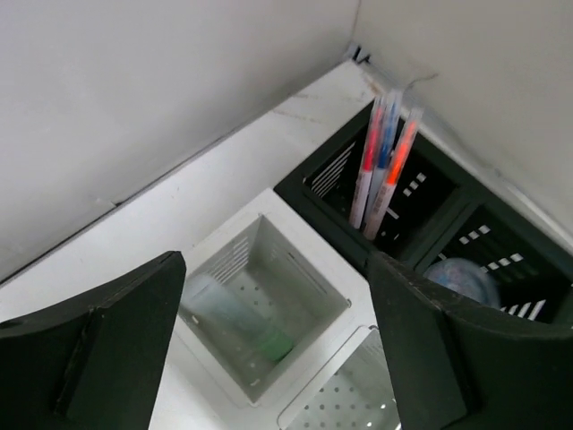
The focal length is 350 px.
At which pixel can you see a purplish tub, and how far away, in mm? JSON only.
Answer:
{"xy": [461, 279], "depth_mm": 269}

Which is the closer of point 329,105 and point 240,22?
point 240,22

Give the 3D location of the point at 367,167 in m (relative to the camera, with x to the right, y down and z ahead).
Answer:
(0.057, -0.038, 0.254)

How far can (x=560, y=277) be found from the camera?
8.71 inches

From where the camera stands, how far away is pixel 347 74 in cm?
42.9

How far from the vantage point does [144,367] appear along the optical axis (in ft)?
0.362

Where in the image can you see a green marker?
(243,325)

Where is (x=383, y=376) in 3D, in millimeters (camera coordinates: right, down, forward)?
(70, 115, 256)

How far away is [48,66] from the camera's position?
9.26 inches

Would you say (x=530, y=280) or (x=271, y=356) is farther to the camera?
(x=271, y=356)

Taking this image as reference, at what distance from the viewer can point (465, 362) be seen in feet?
0.224

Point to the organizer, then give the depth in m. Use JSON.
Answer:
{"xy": [304, 235], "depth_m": 0.211}

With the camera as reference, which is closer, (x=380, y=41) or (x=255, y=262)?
(x=255, y=262)

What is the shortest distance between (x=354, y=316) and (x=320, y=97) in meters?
0.294

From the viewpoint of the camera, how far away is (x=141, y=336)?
4.25 inches

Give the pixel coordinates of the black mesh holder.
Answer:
[430,192]

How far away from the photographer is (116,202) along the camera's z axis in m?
0.381

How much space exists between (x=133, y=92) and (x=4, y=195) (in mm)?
135

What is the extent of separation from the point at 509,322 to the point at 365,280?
132 millimetres

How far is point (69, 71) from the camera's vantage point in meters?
0.247

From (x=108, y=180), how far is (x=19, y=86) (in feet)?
0.434
